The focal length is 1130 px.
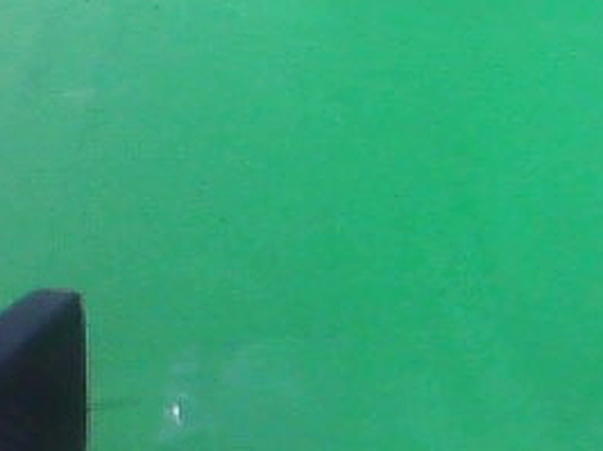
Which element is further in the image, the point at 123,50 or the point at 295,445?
the point at 123,50

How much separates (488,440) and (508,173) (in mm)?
111

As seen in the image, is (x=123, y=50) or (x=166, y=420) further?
(x=123, y=50)

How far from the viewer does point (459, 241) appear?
43.1 centimetres

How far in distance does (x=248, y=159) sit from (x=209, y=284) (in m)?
0.06

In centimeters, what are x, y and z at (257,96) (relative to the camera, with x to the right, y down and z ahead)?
(-1.9, -5.4, 47.8)

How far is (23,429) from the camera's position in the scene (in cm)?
10.5

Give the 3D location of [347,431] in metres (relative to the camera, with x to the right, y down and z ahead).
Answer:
(0.016, 0.069, 0.395)

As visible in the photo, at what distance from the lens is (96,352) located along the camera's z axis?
0.42 metres

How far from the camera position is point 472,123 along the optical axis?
0.46 meters

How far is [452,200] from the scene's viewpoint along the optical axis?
44.2 centimetres

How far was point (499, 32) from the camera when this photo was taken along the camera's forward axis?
0.49 meters

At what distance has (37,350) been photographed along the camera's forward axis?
4.17 inches

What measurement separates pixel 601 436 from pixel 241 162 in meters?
0.17

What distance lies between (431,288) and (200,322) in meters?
0.08

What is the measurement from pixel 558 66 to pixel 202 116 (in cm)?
15.2

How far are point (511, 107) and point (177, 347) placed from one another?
16.5cm

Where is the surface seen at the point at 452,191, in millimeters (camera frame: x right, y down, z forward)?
(59, -13, 444)

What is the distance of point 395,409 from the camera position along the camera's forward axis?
15.65 inches

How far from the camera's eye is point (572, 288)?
1.364ft
